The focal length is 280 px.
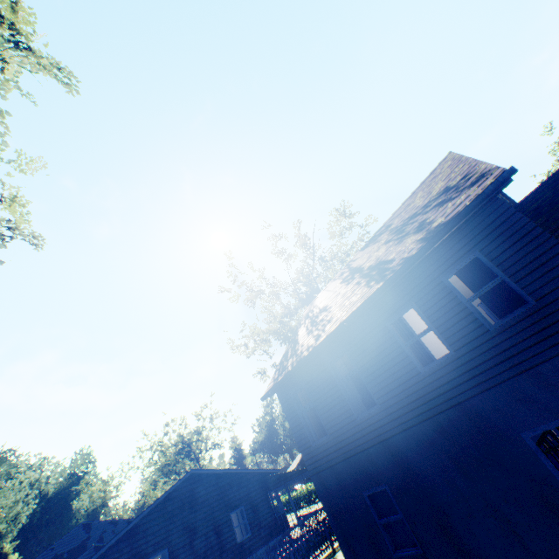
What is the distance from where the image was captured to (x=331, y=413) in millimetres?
9727

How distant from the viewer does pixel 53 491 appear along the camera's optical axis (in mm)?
74938

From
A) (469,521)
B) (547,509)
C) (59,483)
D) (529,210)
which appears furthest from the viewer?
(59,483)

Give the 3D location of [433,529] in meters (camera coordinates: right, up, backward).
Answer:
(3.92, -6.36, -7.11)

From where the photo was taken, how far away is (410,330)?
26.8 ft

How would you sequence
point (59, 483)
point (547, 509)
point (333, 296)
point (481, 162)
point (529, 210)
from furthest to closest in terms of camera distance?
point (59, 483)
point (333, 296)
point (529, 210)
point (481, 162)
point (547, 509)

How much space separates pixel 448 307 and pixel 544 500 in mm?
4134

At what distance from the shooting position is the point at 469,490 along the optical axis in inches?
259

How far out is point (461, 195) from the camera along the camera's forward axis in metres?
7.37

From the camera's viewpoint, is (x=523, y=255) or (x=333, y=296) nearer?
(x=523, y=255)

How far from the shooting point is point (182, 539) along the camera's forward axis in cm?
1619

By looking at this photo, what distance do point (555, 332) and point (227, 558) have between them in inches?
824

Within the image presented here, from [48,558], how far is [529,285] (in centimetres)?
5501

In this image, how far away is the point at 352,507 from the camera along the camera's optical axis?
8.92 meters

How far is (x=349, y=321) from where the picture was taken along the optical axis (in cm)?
891

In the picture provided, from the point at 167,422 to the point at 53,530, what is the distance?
175 ft

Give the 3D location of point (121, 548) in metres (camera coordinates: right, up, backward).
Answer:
(-8.33, -14.19, -14.77)

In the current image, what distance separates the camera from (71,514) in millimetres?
73500

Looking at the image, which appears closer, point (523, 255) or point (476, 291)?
point (523, 255)

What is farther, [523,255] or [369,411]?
[369,411]

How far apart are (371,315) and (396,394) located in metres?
2.32

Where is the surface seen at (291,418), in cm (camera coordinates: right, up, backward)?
(47, -560, -1124)

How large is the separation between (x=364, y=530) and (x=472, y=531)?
334 centimetres
